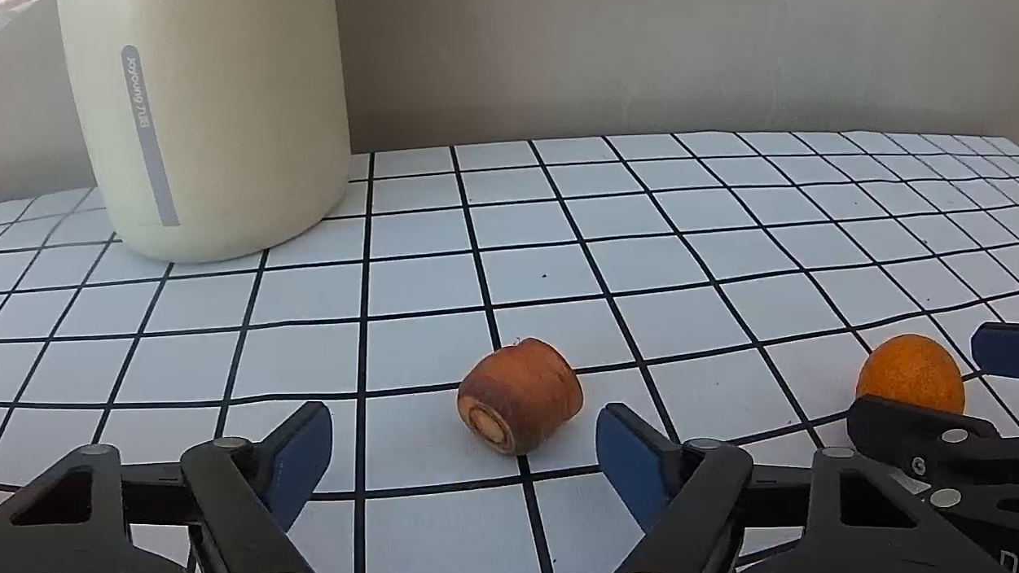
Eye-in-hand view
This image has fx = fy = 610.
### If a robot asked for the item further left, in the camera's view, chose wrongly, which did it take, the tall cream thermos jug or the reddish-brown stubby fruit @ (520, 395)?
the reddish-brown stubby fruit

### A hand reaching in from which edge of the photo is less likely to knock the tall cream thermos jug, left or right?
right

### Put a dot at the midpoint of the reddish-brown stubby fruit @ (520, 395) and the orange @ (911, 373): is the orange @ (911, 373) to the dot's right or left?
right

### For a loop over y counting up from 0 in top-left-origin pixel coordinates, which is reached first, the reddish-brown stubby fruit @ (520, 395) or the tall cream thermos jug?
the tall cream thermos jug

### I want a half-size crop that excludes the orange @ (911, 373). Which half do I discard, right or left?
right

